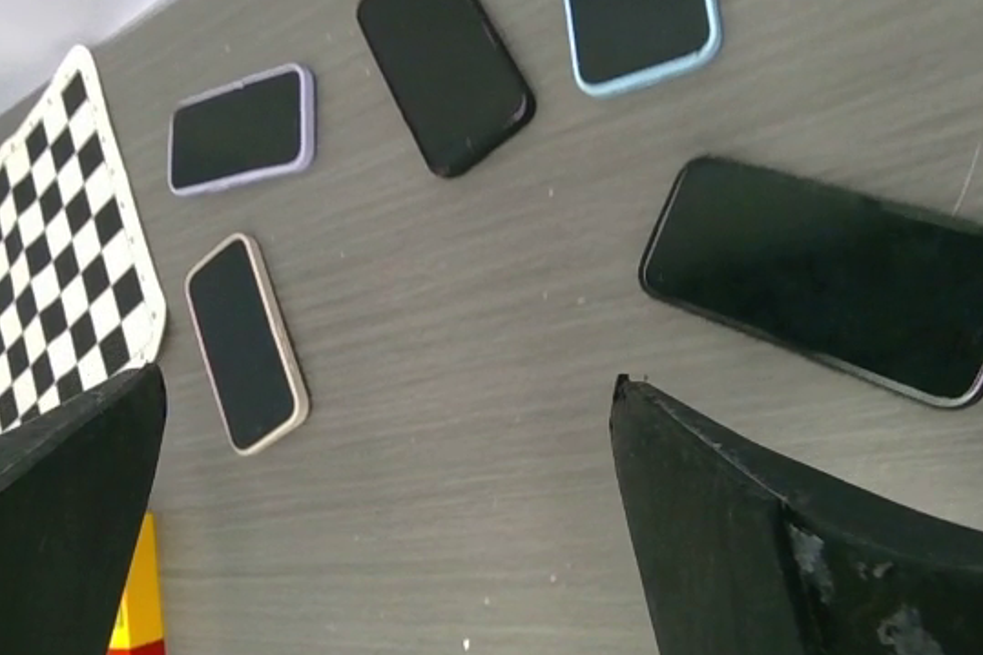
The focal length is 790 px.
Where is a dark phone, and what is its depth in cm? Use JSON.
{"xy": [885, 287], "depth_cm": 33.4}
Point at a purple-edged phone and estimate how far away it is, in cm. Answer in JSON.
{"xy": [241, 128], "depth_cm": 59.1}
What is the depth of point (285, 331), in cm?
55.8
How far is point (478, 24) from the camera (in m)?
0.472
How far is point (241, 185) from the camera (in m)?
0.603
